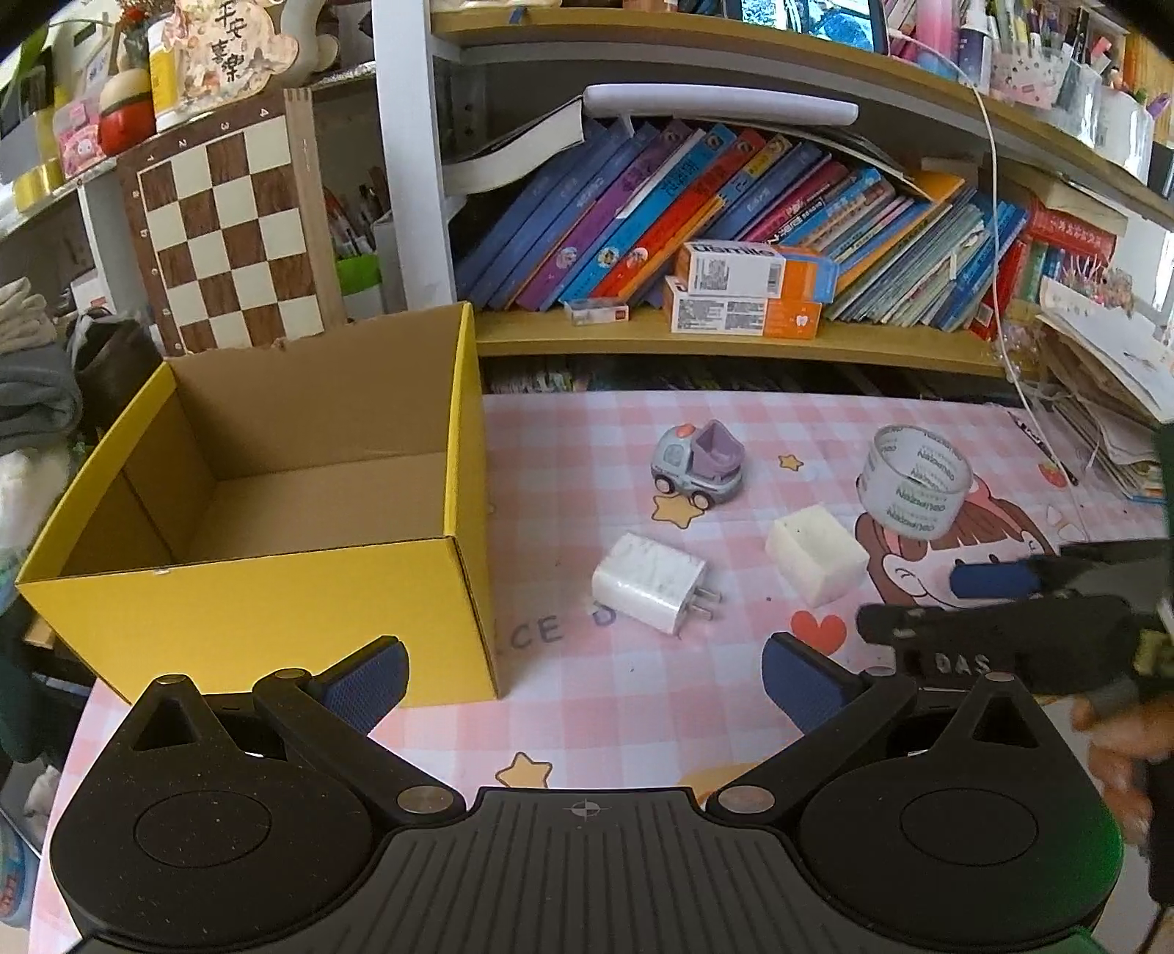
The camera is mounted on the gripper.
> Give your best guess for how wide the small purple-and-grey toy truck is. [centimetres]
Measured across, the small purple-and-grey toy truck comes to 6.1 cm.
> If you measured from the camera, would the yellow container @ 275,508 or the white block @ 813,551 be closer?
Between the yellow container @ 275,508 and the white block @ 813,551, the one closer to the camera is the white block.
> Which is the more distant of the white charger plug @ 646,581 and the small purple-and-grey toy truck?
Of the white charger plug @ 646,581 and the small purple-and-grey toy truck, the one sitting further away is the small purple-and-grey toy truck.
